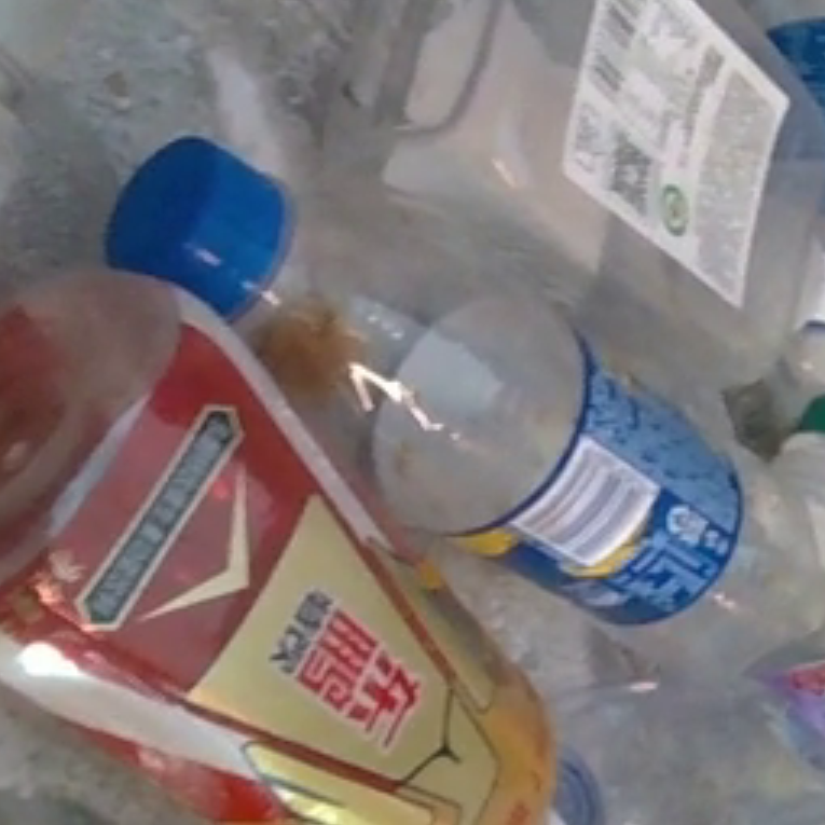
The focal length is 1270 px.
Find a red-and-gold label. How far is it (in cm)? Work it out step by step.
Location: (215, 606)
Opposite edges: (194, 807), (391, 542)
Span in pixels = sqrt((391 - 194)^2 + (807 - 542)^2) = 330 px
True span: about 5.5 cm
Distance = focal length * true span / span in pixels = 1270 * 5.5 / 330 = 21.2 cm
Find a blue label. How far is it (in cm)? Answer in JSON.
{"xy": [642, 525], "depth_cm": 29.0}
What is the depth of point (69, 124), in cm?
24.5
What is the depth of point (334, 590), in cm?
21.3
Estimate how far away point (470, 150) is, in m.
0.258
